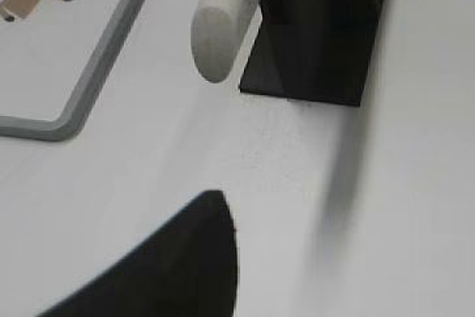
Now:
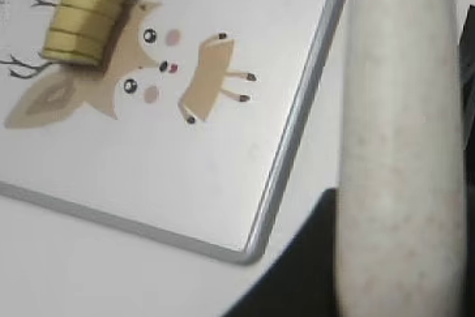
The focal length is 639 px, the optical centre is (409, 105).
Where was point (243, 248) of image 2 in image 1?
[56, 118]
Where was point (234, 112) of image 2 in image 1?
[57, 9]
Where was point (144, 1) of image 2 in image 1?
out of view
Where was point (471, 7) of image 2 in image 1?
out of view
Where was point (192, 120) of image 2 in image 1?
[11, 19]
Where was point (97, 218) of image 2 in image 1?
out of view
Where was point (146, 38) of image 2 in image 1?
out of view
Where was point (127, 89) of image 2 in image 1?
out of view
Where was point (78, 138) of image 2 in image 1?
out of view
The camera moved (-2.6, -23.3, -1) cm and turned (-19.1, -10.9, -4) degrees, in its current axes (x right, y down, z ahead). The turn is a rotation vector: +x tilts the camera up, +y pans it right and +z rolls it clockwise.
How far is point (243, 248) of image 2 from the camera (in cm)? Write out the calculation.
In image 1: (56, 118)
Lens distortion: small
Without the rotation = (56, 118) rotated by (19.1, 10.9, 4) degrees = (195, -115)
Disparity in y = -115 - 248 = -363 px
Pixels from centre = -115 - 105 = -220 px
Depth = (focal length × move down - pixels from centre × move ahead) / disparity = (639 × (-23.3) - (-220) × (-1)) / (-363) = (-14888.7 - 220) / (-363) = -15108.7 / (-363) = 41.6 cm
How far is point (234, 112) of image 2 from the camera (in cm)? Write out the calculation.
In image 1: (57, 9)
Lens distortion: small
Without the rotation = (57, 9) rotated by (19.1, 10.9, 4) degrees = (188, -233)
Disparity in y = -233 - 112 = -345 px
Pixels from centre = -233 - 105 = -338 px
Depth = (focal length × move down - pixels from centre × move ahead) / disparity = (639 × (-23.3) - (-338) × (-1)) / (-345) = (-14888.7 - 338) / (-345) = -15226.7 / (-345) = 44.1 cm
